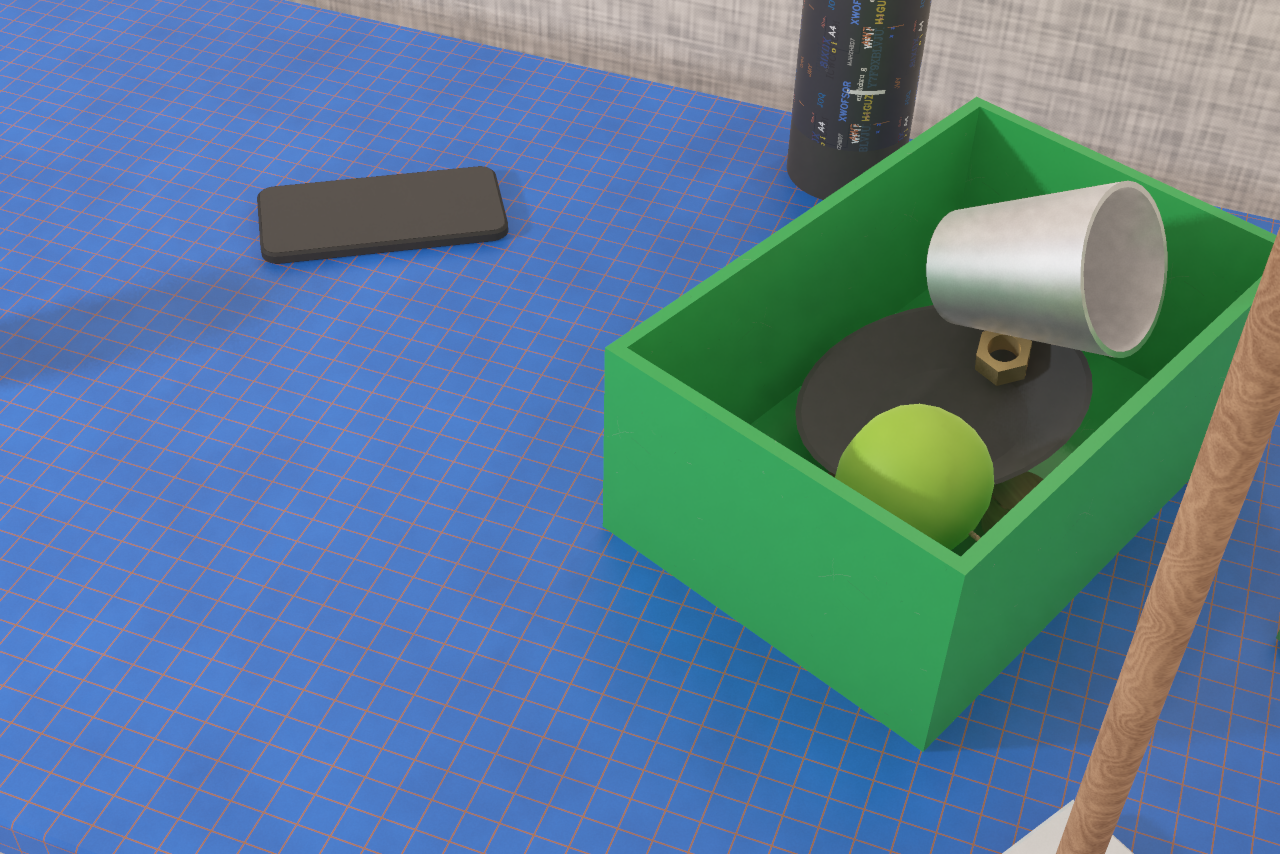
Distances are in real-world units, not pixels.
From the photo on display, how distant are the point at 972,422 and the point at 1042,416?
0.117 ft

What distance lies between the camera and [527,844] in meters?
0.71

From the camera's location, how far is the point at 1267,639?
0.80 m

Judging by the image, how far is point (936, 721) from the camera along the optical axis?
739 millimetres

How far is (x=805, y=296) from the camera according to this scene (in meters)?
0.87

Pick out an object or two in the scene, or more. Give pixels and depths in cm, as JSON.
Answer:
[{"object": "cup", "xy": [1042, 268], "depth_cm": 78.1}]

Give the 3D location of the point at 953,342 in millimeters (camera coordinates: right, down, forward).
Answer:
(168, -45, 886)

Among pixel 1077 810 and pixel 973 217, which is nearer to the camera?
pixel 1077 810

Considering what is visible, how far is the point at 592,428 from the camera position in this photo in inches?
35.28

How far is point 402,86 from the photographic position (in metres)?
1.14

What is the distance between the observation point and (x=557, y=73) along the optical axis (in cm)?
115.6

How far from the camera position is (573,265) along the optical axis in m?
1.00

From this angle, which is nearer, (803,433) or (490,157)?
(803,433)

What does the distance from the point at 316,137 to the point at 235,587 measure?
1.283ft

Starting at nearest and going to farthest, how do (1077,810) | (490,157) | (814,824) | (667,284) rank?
1. (1077,810)
2. (814,824)
3. (667,284)
4. (490,157)

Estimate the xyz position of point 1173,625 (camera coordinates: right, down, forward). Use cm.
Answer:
(16.7, 6.2, 51.9)

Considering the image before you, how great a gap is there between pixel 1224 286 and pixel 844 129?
10.15 inches

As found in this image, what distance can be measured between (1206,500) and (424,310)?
0.57m
